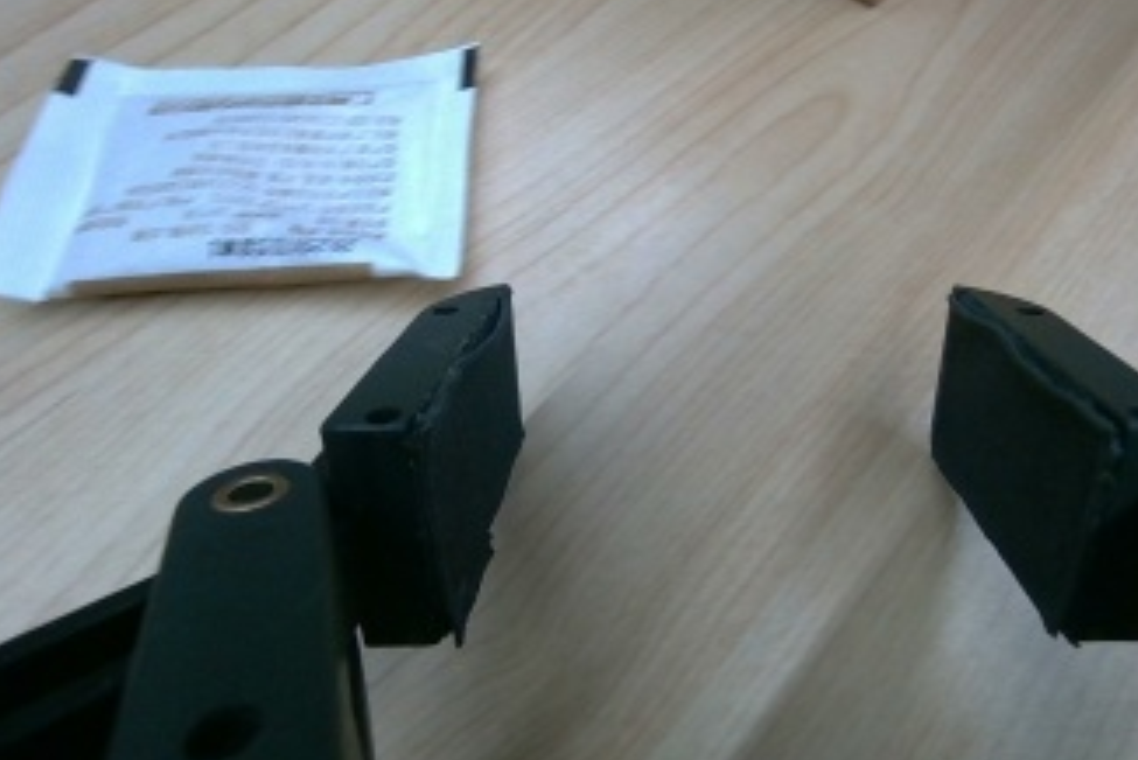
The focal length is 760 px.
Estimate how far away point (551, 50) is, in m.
0.14
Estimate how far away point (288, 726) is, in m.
0.04
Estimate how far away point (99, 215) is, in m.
0.12
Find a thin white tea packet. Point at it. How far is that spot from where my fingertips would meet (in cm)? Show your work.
Where the fingertips would meet: at (713, 331), depth ≈ 10.8 cm
Thin white tea packet: at (264, 176), depth ≈ 11.6 cm
Forward = object depth - fingertip depth = 11.6 - 10.8 = 0.8 cm
Right of the fingertips ≈ -6.8 cm
Down from the fingertips ≈ -2.4 cm
Total distance = √(forward² + right² + down²) = √(0.8² + (-6.8)² + (-2.4)²) = 7.3 cm
